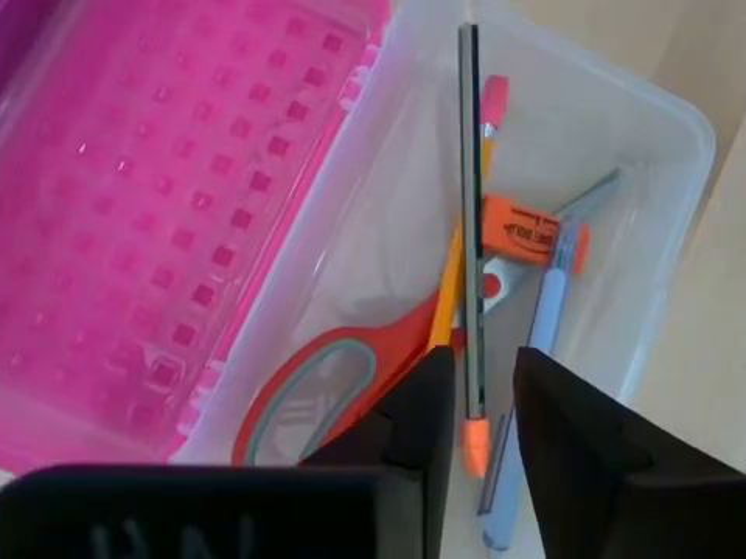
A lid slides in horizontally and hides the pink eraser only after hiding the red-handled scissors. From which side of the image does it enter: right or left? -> Left
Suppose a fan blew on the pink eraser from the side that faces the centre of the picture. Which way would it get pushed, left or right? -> Right
